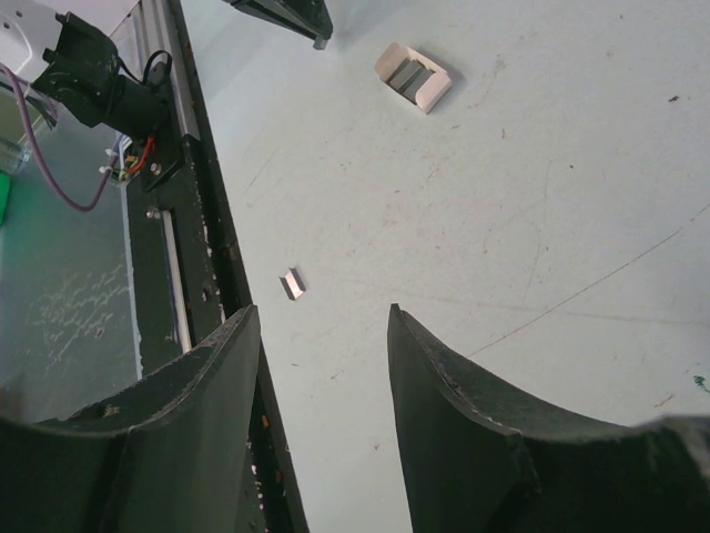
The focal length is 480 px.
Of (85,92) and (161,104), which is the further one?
(161,104)

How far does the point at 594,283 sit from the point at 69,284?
1.996 feet

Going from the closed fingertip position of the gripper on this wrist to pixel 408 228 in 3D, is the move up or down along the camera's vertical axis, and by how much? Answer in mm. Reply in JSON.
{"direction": "up", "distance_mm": 45}

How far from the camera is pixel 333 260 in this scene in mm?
382

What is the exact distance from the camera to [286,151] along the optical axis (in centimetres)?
45.0

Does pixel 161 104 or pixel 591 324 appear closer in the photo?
pixel 591 324

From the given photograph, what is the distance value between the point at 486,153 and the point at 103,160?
1.828 ft

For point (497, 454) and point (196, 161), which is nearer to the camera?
point (497, 454)

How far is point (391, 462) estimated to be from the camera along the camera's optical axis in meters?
0.309

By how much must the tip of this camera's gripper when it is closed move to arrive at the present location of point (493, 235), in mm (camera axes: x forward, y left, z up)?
(166, -99, 37)

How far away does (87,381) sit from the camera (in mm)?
519

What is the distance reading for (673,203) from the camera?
0.869ft

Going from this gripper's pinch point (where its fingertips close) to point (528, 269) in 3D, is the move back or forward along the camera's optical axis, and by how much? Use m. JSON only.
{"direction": "forward", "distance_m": 0.148}

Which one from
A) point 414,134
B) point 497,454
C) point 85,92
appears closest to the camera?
point 497,454

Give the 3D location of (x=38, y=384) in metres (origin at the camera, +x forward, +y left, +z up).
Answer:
(0.578, 0.401, -0.149)

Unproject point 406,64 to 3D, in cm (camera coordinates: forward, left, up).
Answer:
(38.5, -4.1, 16.1)

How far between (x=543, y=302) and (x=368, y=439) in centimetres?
14.3

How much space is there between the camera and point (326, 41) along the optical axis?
441mm

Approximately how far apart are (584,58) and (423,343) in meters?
0.287

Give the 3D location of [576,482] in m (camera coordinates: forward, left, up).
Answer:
(0.046, -0.021, -0.020)

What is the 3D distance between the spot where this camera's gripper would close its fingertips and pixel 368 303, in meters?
0.204

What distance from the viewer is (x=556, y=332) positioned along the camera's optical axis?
10.96 inches

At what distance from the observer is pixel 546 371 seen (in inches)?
10.84

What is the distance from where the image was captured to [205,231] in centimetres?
48.0

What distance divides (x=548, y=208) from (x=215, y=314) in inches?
11.58

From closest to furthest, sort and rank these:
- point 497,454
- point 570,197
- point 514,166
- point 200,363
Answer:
point 497,454 → point 200,363 → point 570,197 → point 514,166

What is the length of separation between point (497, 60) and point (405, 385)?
308mm
